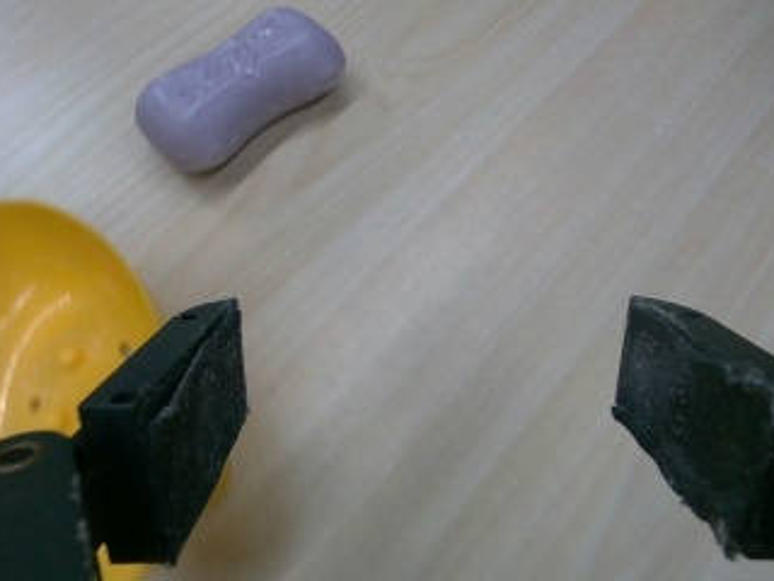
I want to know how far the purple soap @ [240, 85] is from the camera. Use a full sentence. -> In camera coordinates, the purple soap @ [240, 85] has a depth of 218 mm.
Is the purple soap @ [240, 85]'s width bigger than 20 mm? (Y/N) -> Y.
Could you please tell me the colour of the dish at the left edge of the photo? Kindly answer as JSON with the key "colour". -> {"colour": "yellow"}
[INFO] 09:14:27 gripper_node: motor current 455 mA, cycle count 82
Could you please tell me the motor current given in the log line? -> 455 mA
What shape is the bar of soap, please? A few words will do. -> Rounded bar, narrower in the middle
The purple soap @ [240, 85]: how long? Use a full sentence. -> In real life, the purple soap @ [240, 85] is about 89 mm long.
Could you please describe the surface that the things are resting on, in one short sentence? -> They are resting on a light surface with a wood-grain pattern.
